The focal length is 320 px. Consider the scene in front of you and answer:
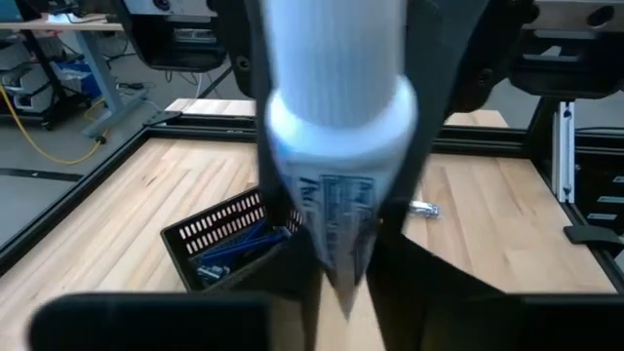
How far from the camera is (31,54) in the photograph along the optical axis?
7.802 ft

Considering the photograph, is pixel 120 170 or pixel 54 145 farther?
pixel 54 145

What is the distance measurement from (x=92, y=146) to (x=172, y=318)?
9.071 ft

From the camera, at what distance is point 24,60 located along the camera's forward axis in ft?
7.66

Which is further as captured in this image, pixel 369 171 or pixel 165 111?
pixel 165 111

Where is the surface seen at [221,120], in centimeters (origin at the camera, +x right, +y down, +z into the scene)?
(-19.3, -12.1, 65.5)

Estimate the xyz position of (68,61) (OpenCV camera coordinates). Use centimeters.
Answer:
(-213.5, -101.4, 271.2)

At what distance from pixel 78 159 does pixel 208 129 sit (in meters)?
2.08

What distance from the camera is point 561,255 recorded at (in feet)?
1.26

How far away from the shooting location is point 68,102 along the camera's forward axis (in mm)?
2606

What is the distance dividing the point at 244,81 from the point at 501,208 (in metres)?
0.45

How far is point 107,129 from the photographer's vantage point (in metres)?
2.46

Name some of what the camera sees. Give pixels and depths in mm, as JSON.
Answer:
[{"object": "black bin", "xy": [229, 239], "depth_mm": 417}]

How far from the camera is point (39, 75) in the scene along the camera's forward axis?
239.1 centimetres

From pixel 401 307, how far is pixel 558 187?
52.6 centimetres

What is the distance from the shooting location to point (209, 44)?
0.13 metres

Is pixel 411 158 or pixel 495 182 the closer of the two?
pixel 411 158

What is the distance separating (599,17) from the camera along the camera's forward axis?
0.317 feet
